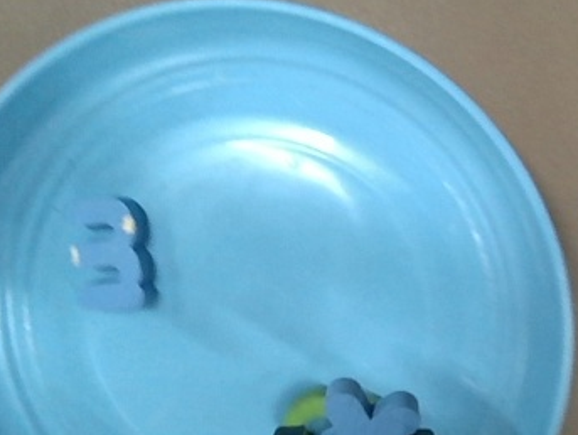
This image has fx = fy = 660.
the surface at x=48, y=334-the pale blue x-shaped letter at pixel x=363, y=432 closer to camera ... the pale blue x-shaped letter at pixel x=363, y=432
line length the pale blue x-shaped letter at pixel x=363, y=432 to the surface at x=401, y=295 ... 7cm
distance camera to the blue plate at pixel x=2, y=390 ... 23cm
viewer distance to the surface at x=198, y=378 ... 23cm
